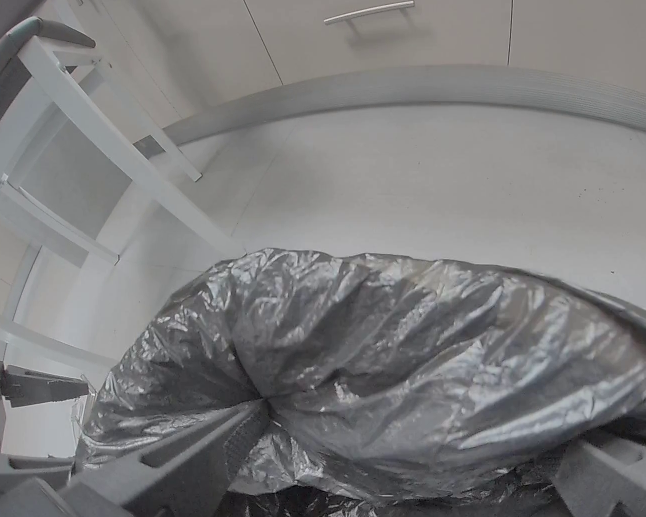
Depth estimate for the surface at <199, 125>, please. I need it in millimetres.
Around 800 millimetres

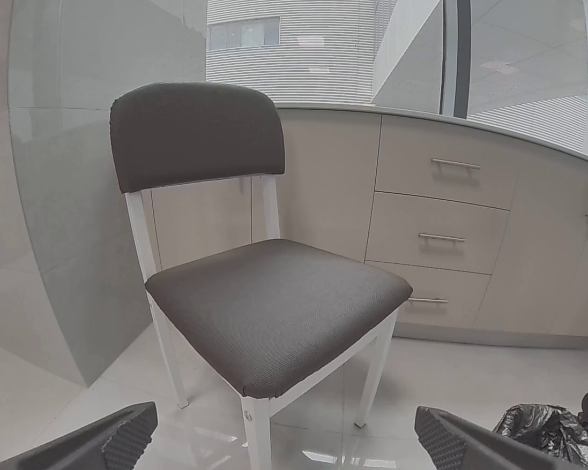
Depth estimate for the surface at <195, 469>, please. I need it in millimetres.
Around 480 millimetres

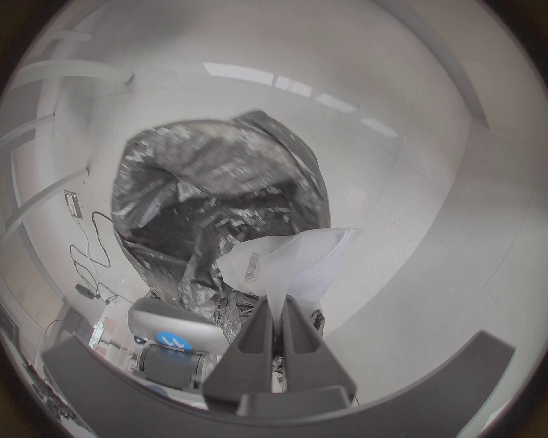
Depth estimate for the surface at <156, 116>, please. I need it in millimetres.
Around 241 millimetres

